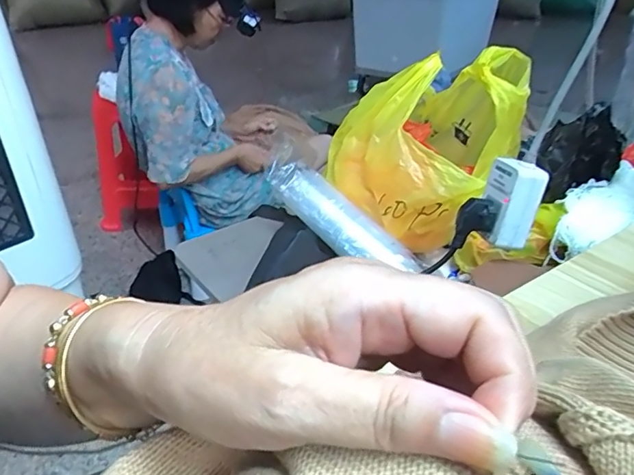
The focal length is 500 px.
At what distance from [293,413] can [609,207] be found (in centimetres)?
60.3

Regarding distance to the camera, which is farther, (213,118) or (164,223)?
(164,223)

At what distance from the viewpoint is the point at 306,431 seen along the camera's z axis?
0.450 feet

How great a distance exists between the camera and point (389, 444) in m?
0.136

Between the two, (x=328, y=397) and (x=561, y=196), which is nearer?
(x=328, y=397)

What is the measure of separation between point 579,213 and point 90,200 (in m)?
1.845

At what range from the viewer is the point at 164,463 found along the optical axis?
193mm

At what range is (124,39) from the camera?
5.139 feet

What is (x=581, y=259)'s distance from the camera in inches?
18.70

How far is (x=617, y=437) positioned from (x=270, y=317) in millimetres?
113

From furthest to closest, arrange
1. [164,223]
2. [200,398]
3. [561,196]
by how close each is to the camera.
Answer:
1. [164,223]
2. [561,196]
3. [200,398]

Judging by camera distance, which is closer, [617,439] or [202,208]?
[617,439]

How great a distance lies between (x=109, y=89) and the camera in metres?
1.615

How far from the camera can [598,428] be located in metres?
0.158

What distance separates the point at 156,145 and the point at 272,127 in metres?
0.420

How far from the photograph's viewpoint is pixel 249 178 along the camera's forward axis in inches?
54.00

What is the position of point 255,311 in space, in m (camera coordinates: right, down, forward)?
(-0.018, 0.022, 0.151)

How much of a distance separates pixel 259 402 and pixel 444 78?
0.814 meters

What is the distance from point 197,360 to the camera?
15.3 centimetres

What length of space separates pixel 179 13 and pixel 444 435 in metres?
1.229

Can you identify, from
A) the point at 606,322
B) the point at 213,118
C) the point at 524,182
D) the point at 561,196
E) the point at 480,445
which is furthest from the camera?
the point at 213,118

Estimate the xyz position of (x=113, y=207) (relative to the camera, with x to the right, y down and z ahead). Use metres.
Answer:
(-0.739, -0.111, 1.827)

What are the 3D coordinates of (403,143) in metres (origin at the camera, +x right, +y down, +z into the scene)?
(0.114, -0.124, 0.665)
